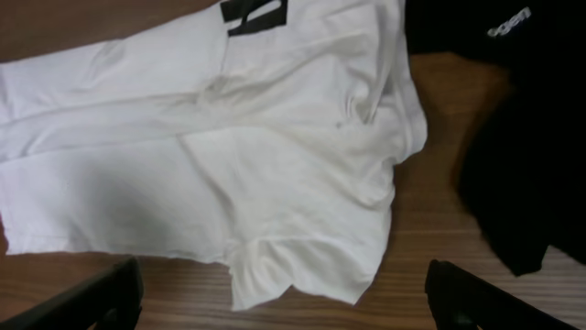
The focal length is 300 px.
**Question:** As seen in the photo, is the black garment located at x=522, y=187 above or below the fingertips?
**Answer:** above

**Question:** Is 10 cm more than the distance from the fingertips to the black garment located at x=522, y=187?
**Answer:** nope

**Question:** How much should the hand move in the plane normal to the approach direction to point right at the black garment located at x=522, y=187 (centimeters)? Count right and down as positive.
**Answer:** [20.3, 5.4]

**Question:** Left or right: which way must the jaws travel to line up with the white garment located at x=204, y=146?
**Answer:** left

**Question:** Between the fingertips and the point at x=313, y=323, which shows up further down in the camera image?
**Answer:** the point at x=313, y=323

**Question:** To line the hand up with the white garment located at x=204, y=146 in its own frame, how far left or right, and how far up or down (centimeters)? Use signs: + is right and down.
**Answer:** [-11.1, 6.5]

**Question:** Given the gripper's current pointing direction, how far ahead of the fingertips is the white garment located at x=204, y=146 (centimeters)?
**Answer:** 28.2

